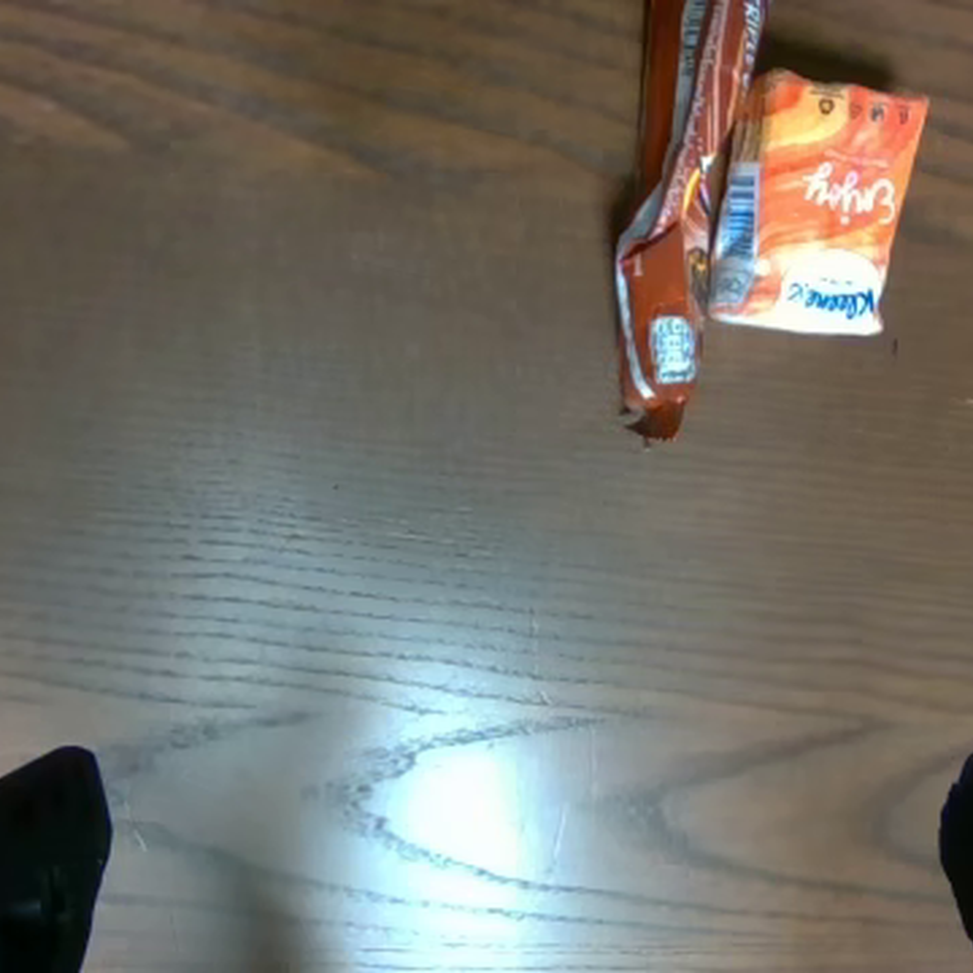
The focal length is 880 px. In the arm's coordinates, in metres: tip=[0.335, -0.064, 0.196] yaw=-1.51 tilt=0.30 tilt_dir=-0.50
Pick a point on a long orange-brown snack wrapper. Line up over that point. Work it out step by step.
Long orange-brown snack wrapper: at (687, 163)
Where the gripper would land: (421, 466)
Offset right in the picture: about 0.074 m
Offset up in the picture: about 0.093 m
Picture right, in the arm's axes = (cos(yaw), sin(yaw)) = (cos(-1.51), sin(-1.51)) = (0.061, -0.998)
Picture up, in the arm's axes = (-sin(yaw), cos(yaw)) = (0.998, 0.061)
Move = offset right * picture right + offset up * picture up = 0.074 * (0.061, -0.998) + 0.093 * (0.998, 0.061) = (0.097, -0.068) m
New position = tip + move = (0.335, -0.064) + (0.097, -0.068) = (0.432, -0.132) m
Length of the move = sqrt(0.097^2 + (-0.068)^2) = 0.118 m
Lined up already (within 0.02 m)? 0.118 >= 0.02, so no
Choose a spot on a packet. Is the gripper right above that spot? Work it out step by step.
Packet: at (825, 144)
Where the gripper would land: (421, 466)
Offset right in the picture: about 0.116 m
Offset up in the picture: about 0.100 m
Picture right, in the arm's axes = (cos(yaw), sin(yaw)) = (cos(-1.51), sin(-1.51)) = (0.061, -0.998)
Picture up, in the arm's axes = (-sin(yaw), cos(yaw)) = (0.998, 0.061)
Move = offset right * picture right + offset up * picture up = 0.116 * (0.061, -0.998) + 0.100 * (0.998, 0.061) = (0.107, -0.110) m
New position = tip + move = (0.335, -0.064) + (0.107, -0.110) = (0.442, -0.174) m
Length of the move = sqrt(0.107^2 + (-0.110)^2) = 0.153 m
Lined up (within 0.02 m)? 0.153 >= 0.02, so no
